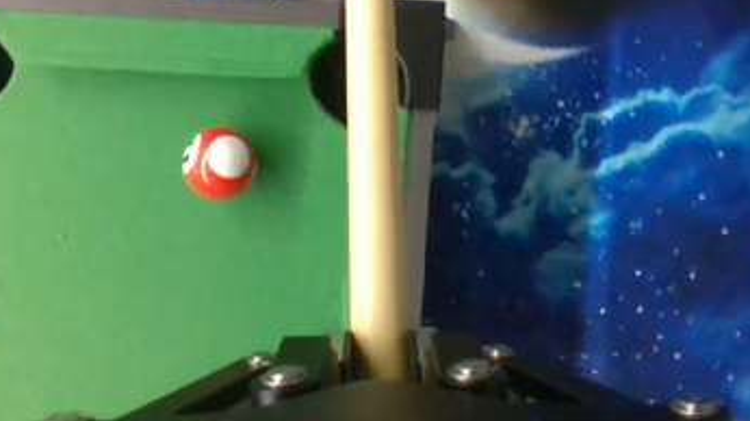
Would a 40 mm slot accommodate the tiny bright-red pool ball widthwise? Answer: Yes.
